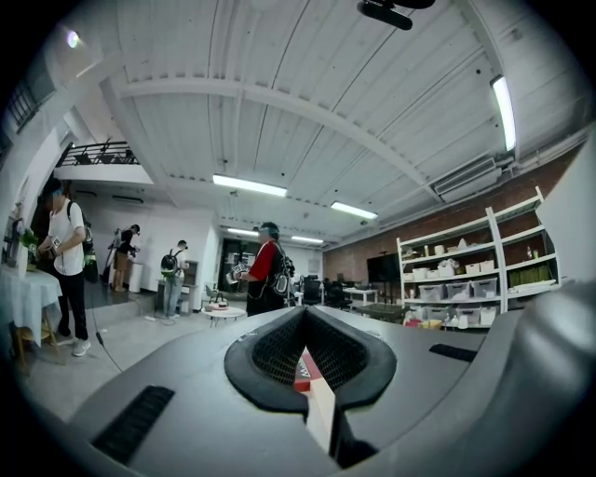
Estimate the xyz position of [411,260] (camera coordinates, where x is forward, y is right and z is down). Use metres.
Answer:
(2.525, 2.328, 0.495)

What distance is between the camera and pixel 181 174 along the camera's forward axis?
221.1 centimetres

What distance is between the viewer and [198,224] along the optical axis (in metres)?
3.34

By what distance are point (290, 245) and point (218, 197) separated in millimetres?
2769

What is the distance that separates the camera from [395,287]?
312.5 cm

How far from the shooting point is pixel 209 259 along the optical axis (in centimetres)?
370.1

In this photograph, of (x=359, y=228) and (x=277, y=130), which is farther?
(x=359, y=228)

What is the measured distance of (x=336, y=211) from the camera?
3674 millimetres

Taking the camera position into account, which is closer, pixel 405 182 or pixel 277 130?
pixel 277 130

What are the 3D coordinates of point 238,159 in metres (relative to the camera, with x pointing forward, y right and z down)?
(2.027, -1.026, -1.272)

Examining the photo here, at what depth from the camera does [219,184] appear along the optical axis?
8.494ft

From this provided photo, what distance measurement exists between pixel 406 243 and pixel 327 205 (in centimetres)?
202.5

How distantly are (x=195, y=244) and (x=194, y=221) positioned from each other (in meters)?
0.66

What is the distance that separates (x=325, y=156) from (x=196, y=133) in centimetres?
196.4

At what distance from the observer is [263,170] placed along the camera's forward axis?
7.492ft

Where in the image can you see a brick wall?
(531, 182)

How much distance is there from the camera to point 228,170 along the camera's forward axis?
2236mm

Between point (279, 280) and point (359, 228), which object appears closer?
point (279, 280)
